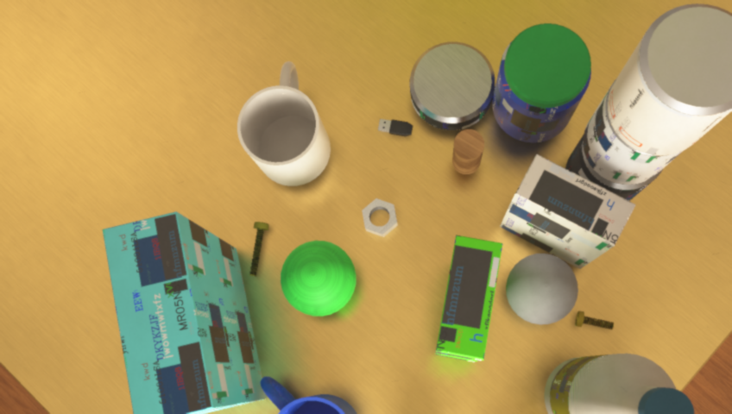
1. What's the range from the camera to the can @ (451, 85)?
851 mm
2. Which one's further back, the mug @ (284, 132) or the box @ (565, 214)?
the mug
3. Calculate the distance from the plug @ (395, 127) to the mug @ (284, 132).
115 mm
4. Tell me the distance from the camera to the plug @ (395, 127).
876 mm
